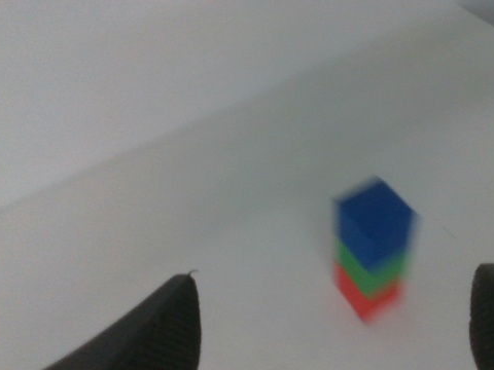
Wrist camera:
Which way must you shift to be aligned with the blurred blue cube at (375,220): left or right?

right

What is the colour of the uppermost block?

Blue.

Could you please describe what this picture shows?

The picture shows a blurred view of a blue block, a green block and a red block stacked on a pale surface, with dark gripper fingers at the lower edges.

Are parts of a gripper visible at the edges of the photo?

Yes, they are.

